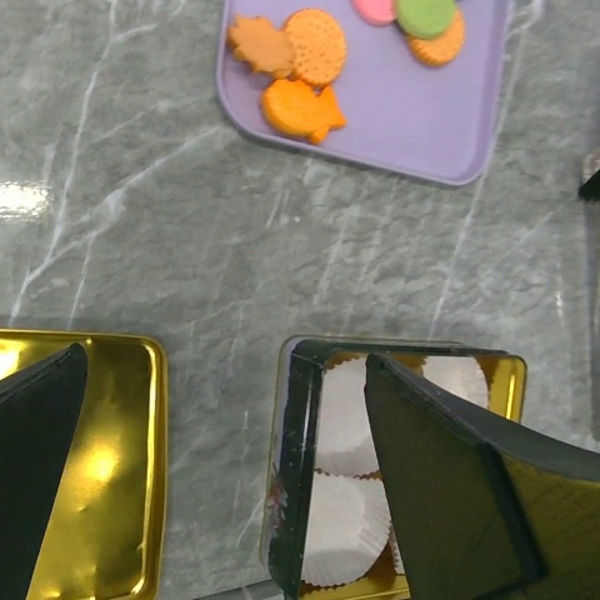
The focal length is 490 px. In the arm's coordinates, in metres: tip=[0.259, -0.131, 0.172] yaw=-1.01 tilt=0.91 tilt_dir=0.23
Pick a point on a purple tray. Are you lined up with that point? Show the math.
Purple tray: at (421, 121)
Going straight down, the gripper lands at: (136, 321)
Gap right in the picture ≈ 0.208 m
Gap up in the picture ≈ 0.145 m
Picture right, in the arm's axes = (cos(yaw), sin(yaw)) = (cos(-1.01), sin(-1.01)) = (0.532, -0.847)
Picture up, in the arm's axes = (-sin(yaw), cos(yaw)) = (0.847, 0.532)
Move = gap right × picture right + gap up × picture up = 0.208 × (0.532, -0.847) + 0.145 × (0.847, 0.532) = (0.233, -0.099) m
Target = tip + move = (0.259, -0.131) + (0.233, -0.099) = (0.492, -0.230) m
Distance to move = √(0.233² + (-0.099)²) = 0.253 m
Lined up (within 0.02 m)? 0.253 ≥ 0.02, so no
